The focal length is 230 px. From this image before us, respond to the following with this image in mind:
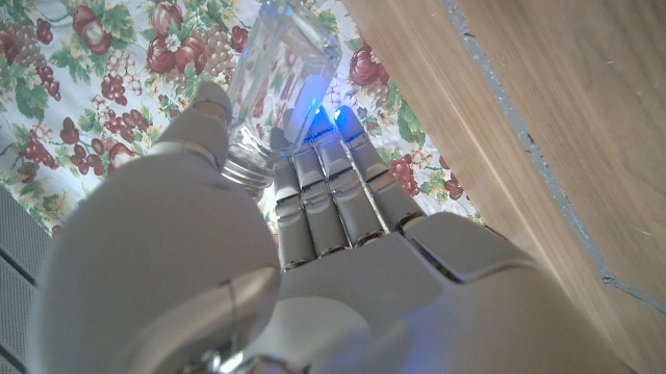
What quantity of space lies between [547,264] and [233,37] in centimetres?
67.2

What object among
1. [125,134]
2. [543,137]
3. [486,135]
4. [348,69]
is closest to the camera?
[543,137]

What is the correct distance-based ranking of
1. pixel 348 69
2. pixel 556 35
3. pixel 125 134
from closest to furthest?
pixel 556 35 → pixel 348 69 → pixel 125 134

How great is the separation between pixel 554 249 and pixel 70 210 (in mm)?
952

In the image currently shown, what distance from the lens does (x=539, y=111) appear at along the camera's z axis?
19.8cm

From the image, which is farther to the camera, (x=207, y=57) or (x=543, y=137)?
(x=207, y=57)

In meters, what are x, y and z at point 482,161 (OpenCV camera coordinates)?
(0.230, -0.042, 0.348)

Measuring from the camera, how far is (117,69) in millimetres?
486

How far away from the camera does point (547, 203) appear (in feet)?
0.88

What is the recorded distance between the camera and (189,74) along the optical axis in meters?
0.48

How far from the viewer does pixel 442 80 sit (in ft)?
0.99

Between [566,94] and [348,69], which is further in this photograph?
[348,69]

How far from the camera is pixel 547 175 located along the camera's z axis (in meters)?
0.24

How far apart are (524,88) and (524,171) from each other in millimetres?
114

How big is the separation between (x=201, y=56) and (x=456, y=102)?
482 millimetres

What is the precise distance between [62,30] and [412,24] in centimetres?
69.2

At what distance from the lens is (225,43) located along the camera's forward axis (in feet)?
1.53

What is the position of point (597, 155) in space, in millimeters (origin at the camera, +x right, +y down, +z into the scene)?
(203, -26, 176)

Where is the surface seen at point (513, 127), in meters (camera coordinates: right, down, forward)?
(0.189, -0.061, 0.238)

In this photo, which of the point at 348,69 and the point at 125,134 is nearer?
the point at 348,69

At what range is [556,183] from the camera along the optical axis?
0.23 meters

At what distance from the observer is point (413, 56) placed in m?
0.33

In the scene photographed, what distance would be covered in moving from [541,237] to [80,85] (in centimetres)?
89.3
